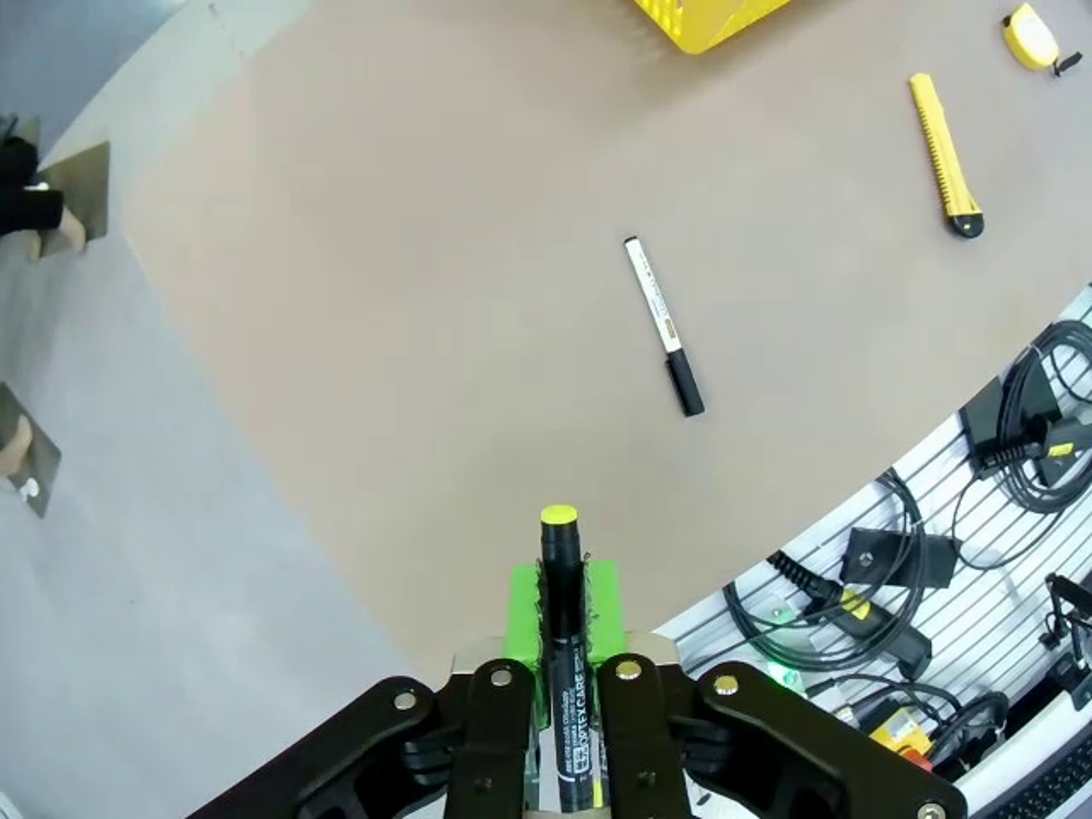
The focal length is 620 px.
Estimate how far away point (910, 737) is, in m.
0.559
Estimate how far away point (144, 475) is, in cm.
144.9
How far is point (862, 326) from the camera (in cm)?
43.2
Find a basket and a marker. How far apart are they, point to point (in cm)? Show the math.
Basket: pixel (695, 24), depth ~ 33.9 cm
Marker: pixel (685, 383), depth ~ 43.8 cm
Gap across the image ~ 23.2 cm
Depth gap = 43.8 - 33.9 = 9.9 cm
Straight-line distance = sqrt(gap across the image**2 + depth gap**2) = sqrt(23.2**2 + 9.9**2) = 25.2 cm
